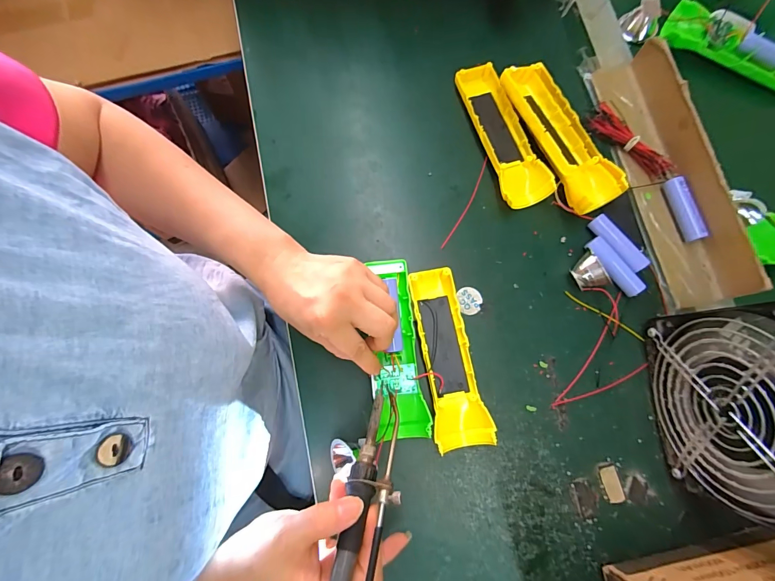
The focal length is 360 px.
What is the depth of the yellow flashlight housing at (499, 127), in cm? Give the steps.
Opposite edges: (477, 66), (535, 204)
Real size: about 15.8 cm
Apparent size = sqrt((535 - 477)^2 + (204 - 66)^2) = 150 px
Depth = focal length * real size / apparent size = 360 * 15.8 / 150 = 37.9 cm
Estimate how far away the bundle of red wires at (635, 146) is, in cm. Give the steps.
Opposite edges: (593, 113), (666, 179)
Real size: about 10.3 cm
Apparent size = sqrt((666 - 593)^2 + (179 - 113)^2) = 98 px
Depth = focal length * real size / apparent size = 360 * 10.3 / 98 = 37.8 cm
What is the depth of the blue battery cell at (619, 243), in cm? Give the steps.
Opposite edges: (594, 218), (644, 269)
Real size: about 7.1 cm
Apparent size = sqrt((644 - 594)^2 + (269 - 218)^2) = 71 px
Depth = focal length * real size / apparent size = 360 * 7.1 / 71 = 36.0 cm
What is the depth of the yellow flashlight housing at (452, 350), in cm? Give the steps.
Opposite edges: (434, 269), (466, 446)
Real size: about 16.7 cm
Apparent size = sqrt((466 - 434)^2 + (446 - 269)^2) = 180 px
Depth = focal length * real size / apparent size = 360 * 16.7 / 180 = 33.4 cm
